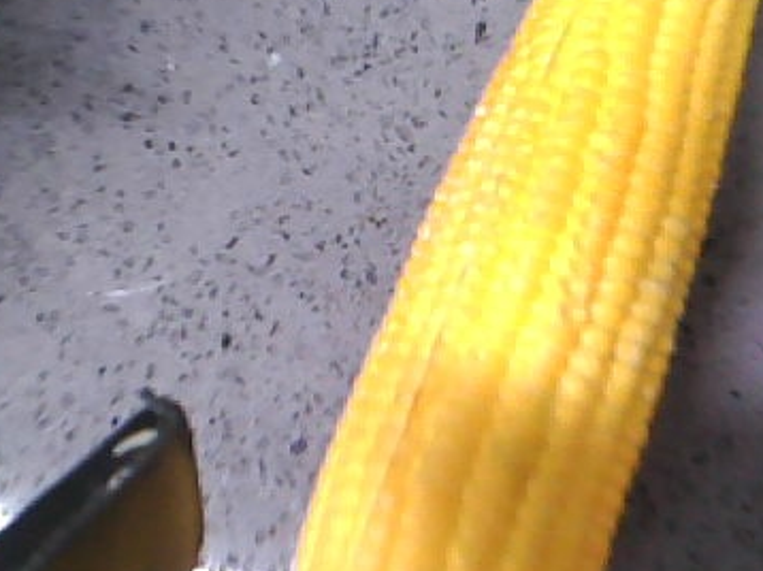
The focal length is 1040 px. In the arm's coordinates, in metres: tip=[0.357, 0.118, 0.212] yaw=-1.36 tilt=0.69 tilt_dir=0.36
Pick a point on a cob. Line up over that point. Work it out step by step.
Cob: pixel (546, 314)
Where the gripper would land: (536, 485)
Offset right in the picture ≈ 0.003 m
Offset up in the picture ≈ 0.026 m
Picture right, in the arm's axes = (cos(yaw), sin(yaw)) = (cos(-1.36), sin(-1.36)) = (0.209, -0.978)
Picture up, in the arm's axes = (-sin(yaw), cos(yaw)) = (0.978, 0.209)
Move = offset right × picture right + offset up × picture up = 0.003 × (0.209, -0.978) + 0.026 × (0.978, 0.209) = (0.026, 0.002) m
New position = tip + move = (0.357, 0.118) + (0.026, 0.002) = (0.383, 0.120) m
Length of the move = √(0.026² + 0.002²) = 0.026 m
Already lined up (within 0.02 m)? 0.026 ≥ 0.02, so no
